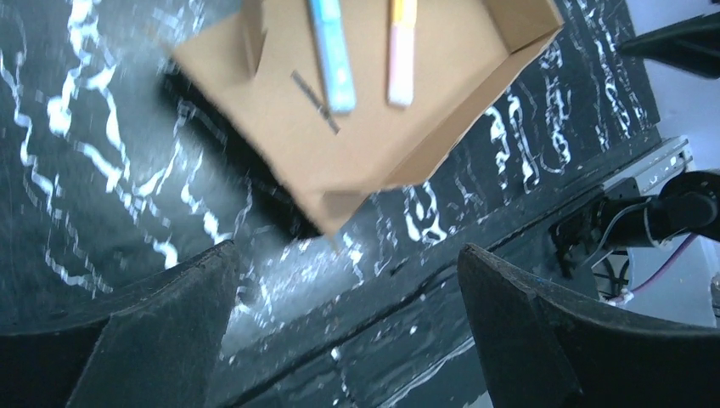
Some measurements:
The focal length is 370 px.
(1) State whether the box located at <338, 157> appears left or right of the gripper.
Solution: left
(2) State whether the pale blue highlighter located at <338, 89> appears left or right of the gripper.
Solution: left
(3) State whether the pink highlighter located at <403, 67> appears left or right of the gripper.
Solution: right
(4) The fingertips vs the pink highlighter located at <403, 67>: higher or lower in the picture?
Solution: lower
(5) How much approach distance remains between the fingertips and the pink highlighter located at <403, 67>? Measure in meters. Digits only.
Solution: 0.230
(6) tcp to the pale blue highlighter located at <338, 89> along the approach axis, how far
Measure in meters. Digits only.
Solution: 0.187
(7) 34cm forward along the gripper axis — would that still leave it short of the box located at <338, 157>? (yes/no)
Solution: no
